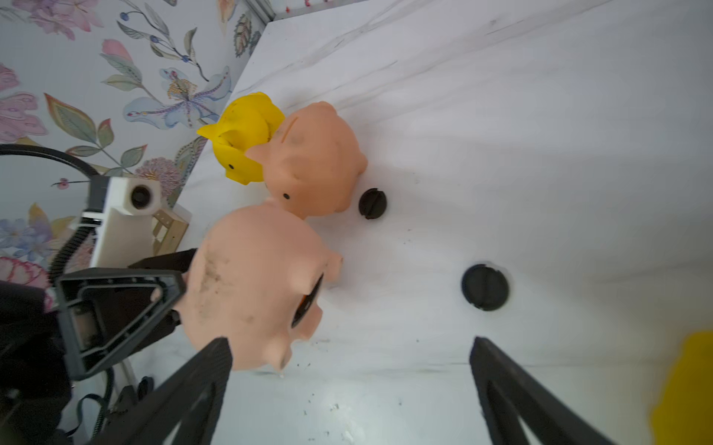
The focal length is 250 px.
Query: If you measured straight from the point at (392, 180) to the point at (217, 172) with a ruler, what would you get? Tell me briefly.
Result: Close to 36.9 centimeters.
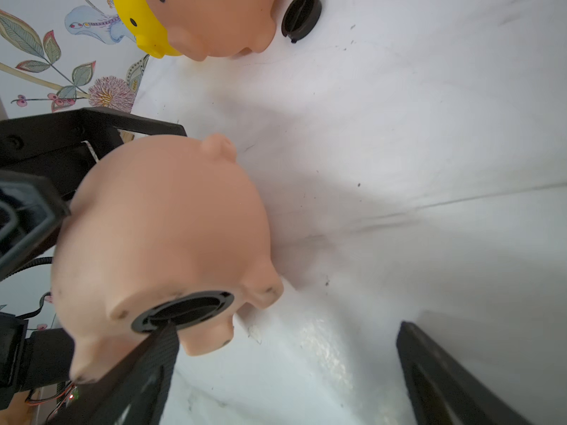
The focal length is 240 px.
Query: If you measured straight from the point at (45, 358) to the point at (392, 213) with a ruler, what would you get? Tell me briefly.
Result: Close to 42.4 centimeters.
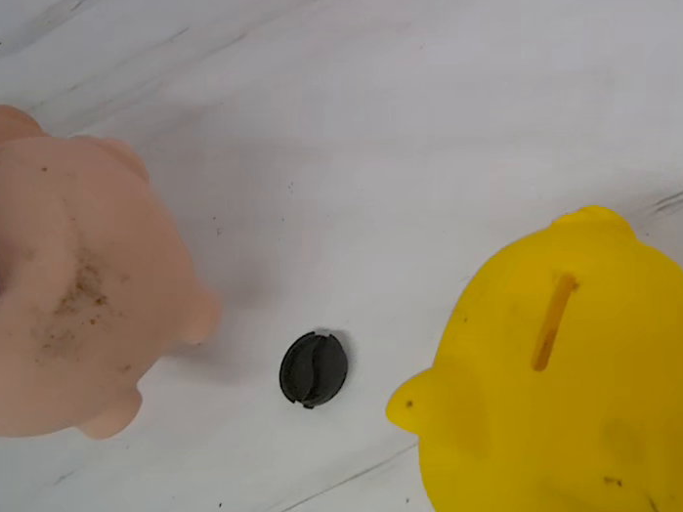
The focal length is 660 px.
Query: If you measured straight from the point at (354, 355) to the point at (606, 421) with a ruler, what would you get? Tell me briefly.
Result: Close to 18.3 centimeters.
